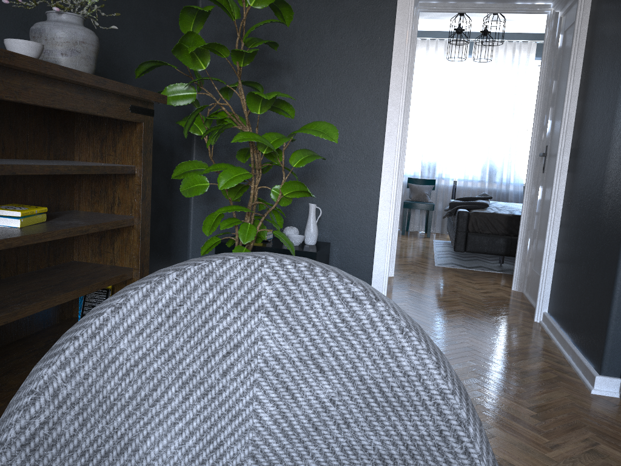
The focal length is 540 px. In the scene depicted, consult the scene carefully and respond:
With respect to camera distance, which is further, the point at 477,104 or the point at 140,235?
the point at 477,104

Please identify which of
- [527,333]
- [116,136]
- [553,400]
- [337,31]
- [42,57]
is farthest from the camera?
[337,31]

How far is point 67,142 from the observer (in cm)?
245

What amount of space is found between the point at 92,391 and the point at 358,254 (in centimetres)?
322

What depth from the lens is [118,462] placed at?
0.55 metres

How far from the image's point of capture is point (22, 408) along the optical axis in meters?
0.49

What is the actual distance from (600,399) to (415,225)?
5.86m

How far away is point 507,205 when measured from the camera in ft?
18.6

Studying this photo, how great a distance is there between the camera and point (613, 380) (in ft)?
7.74

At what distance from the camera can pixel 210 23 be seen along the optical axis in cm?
371

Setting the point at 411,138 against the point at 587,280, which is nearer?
the point at 587,280

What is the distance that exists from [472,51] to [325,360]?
8.13 metres

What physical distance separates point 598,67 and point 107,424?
10.3ft

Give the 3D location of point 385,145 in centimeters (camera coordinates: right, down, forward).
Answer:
(49, -63, 353)

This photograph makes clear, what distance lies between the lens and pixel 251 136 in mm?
2497

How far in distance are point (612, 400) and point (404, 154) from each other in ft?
8.60

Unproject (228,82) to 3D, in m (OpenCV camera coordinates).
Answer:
(-0.57, -1.11, 3.74)

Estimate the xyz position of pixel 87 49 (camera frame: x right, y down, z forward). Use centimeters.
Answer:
(-84, -72, 202)

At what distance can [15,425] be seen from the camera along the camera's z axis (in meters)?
0.48

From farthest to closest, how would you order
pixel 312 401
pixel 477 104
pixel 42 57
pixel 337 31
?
pixel 477 104, pixel 337 31, pixel 42 57, pixel 312 401

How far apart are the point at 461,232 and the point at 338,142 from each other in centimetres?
211

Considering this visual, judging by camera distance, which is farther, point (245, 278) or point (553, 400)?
point (553, 400)

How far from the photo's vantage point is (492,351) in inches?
112
